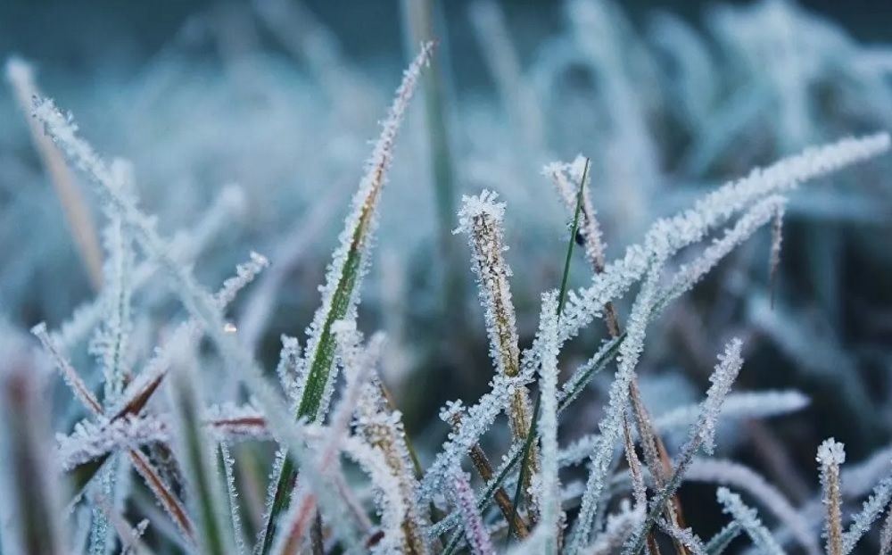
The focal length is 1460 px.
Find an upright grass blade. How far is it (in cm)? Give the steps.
Location: (540, 396)
Edges: (507, 543), (588, 161)
Apparent span = √((588 - 507)² + (543 - 161)²) = 390 px
True span ≈ 5.2 cm
Depth = focal length × true span / apparent span = 1460 × 5.2 / 390 = 19.5 cm
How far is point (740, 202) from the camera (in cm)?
22.0
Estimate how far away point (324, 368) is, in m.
0.195
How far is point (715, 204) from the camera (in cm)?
21.7
